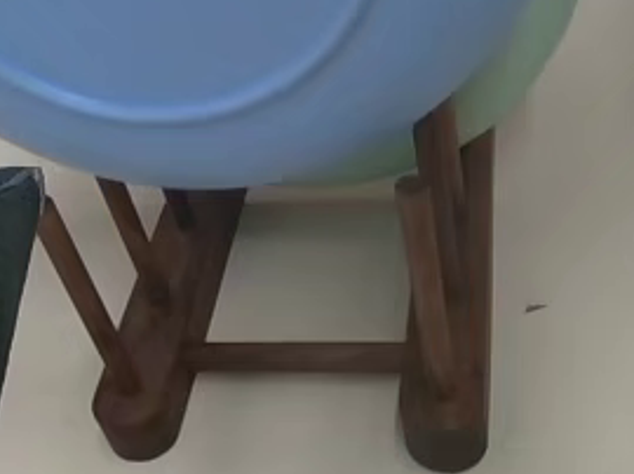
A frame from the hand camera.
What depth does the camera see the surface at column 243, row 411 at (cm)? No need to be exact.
The camera is 29 centimetres from the surface at column 243, row 411.
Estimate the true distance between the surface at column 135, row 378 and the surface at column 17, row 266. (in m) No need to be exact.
0.19 metres or so.
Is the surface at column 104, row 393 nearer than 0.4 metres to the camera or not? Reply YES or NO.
YES
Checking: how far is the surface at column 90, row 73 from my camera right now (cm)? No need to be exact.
17 centimetres from the camera.
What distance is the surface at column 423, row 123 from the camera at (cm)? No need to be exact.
Its depth is about 20 centimetres.
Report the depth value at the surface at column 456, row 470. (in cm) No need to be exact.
It's about 26 centimetres away.
